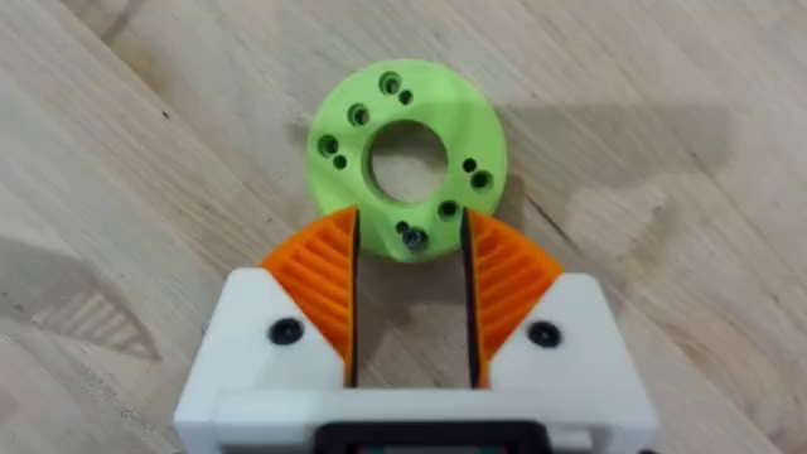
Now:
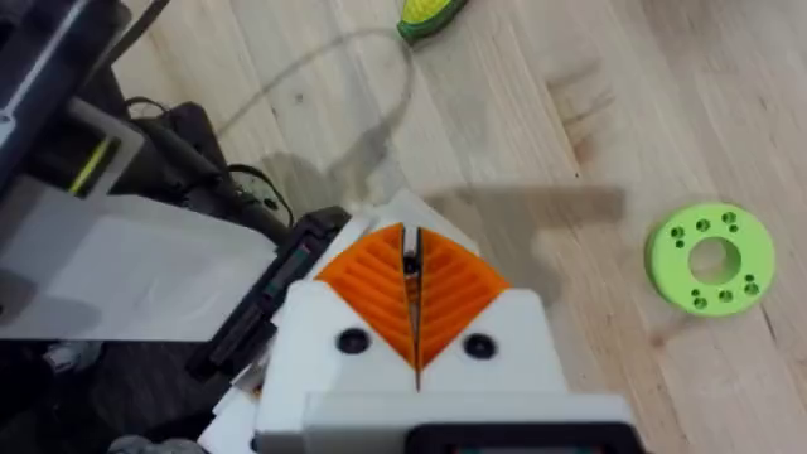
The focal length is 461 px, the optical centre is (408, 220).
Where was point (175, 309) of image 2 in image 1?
out of view
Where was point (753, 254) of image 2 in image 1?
[456, 122]
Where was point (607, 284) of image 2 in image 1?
hidden
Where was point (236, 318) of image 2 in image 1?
out of view
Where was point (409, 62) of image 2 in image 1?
out of view
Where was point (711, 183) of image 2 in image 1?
[367, 40]
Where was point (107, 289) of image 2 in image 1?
out of view
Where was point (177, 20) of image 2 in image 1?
out of view
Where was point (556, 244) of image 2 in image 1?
[188, 237]
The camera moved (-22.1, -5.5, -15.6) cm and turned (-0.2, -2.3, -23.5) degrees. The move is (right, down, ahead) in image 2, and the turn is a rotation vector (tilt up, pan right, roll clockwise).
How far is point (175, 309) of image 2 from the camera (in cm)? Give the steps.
Same point in image 1: out of view, so can't triangulate
Depth by eye ≈ 19.6 cm
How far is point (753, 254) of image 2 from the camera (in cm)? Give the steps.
Same point in image 1: (456, 122)
Lens distortion: small
Corrected for the turn = (456, 122) rotated by (0.2, 2.3, 23.5) degrees = (510, 151)
Disparity in x = 510 - 753 = -243 px
Pixels from centre = 510 - 408 = 102 px
Depth = (focal length × move right - pixels from centre × move ahead) / disparity = (461 × (-22.1) - 102 × (-15.6)) / (-243) = (-10188.1 - (-1591.2)) / (-243) = -8596.9 / (-243) = 35.4 cm
